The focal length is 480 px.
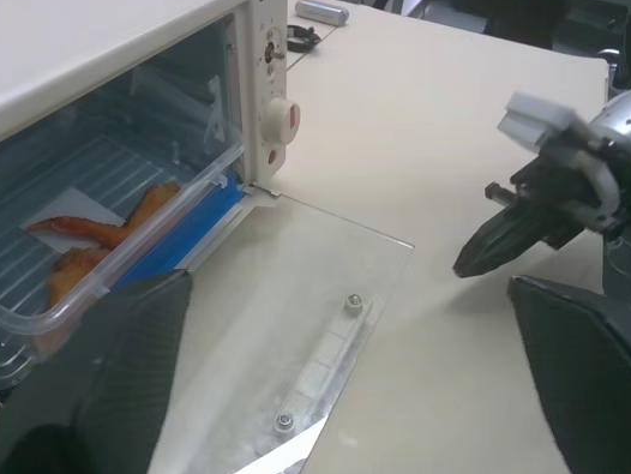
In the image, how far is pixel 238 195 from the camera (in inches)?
14.75

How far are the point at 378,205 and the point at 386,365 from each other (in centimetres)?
15.9

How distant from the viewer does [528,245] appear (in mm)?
341

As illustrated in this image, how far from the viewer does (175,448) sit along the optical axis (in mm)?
259

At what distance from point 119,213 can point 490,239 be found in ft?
0.90

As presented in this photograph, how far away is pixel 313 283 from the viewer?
0.35m

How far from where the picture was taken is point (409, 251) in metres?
0.38

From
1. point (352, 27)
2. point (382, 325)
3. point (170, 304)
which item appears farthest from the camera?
point (352, 27)

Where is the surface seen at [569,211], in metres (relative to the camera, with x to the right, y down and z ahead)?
(0.173, -0.017, 0.320)

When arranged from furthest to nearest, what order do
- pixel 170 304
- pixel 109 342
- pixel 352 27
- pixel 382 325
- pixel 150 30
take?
pixel 352 27 > pixel 382 325 > pixel 150 30 > pixel 170 304 > pixel 109 342

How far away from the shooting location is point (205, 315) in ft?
1.07

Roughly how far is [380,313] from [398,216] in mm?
106

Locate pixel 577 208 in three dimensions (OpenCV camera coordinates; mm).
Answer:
(176, -19, 315)

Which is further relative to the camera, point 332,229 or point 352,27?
point 352,27

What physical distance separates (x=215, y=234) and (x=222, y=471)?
165 mm

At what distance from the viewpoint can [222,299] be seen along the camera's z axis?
33.6 centimetres

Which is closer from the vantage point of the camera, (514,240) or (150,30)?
(150,30)

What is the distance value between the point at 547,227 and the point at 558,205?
0.066ft

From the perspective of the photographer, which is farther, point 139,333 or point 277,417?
point 277,417

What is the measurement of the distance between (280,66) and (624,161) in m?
0.24

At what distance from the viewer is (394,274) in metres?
0.36

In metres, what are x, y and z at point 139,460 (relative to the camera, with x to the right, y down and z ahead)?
(-0.028, 0.036, 0.074)

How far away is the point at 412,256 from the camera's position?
1.231ft
